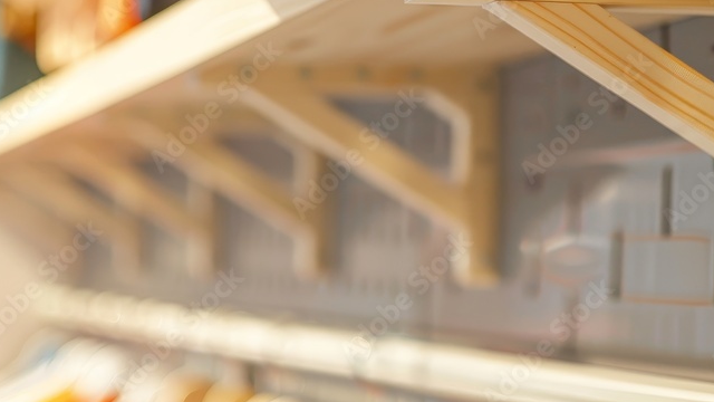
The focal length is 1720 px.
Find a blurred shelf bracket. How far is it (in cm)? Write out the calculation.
Position in the image: (382, 154)
Edge pixels: (203, 74), (498, 188)
Size in the image = sqrt((498 - 203)^2 + (188 - 74)^2) = 316 px
Physical size ≈ 27.0 cm
Distance = focal length * physical size / size in the image = 1720 * 27.0 / 316 = 147.0 cm
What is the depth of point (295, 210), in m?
1.751
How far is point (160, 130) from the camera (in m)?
1.741
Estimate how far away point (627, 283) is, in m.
1.273
